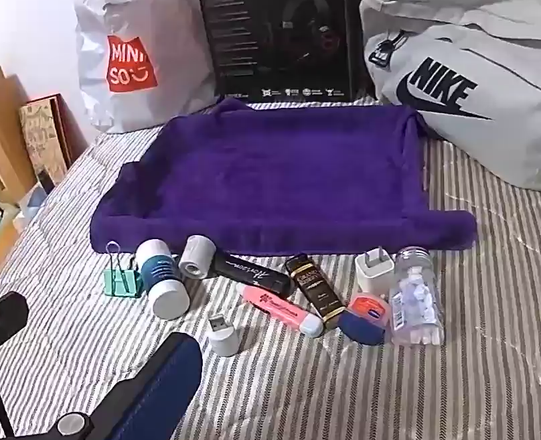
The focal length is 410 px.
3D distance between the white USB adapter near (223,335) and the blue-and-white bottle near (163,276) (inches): 3
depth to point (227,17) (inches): 21
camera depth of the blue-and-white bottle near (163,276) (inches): 14
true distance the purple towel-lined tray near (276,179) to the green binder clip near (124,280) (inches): 8
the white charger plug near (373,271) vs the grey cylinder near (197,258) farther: grey cylinder
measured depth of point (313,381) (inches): 11
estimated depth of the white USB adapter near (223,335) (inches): 12
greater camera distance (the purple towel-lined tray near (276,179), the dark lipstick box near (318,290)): purple towel-lined tray
